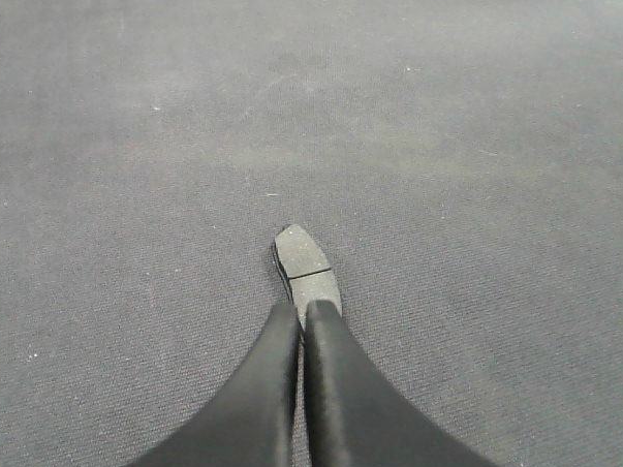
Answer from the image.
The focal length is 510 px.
measured depth of the point at (x=246, y=55): 57.7cm
more remote of the point at (x=491, y=107) and the point at (x=272, y=261): the point at (x=491, y=107)
nearest pick (the point at (x=218, y=180), the point at (x=617, y=308)): the point at (x=617, y=308)
the point at (x=265, y=69) distance from lens: 55.9cm
depth of the point at (x=53, y=298): 35.3cm
Distance (the point at (x=491, y=107), the point at (x=53, y=298)): 44.2cm
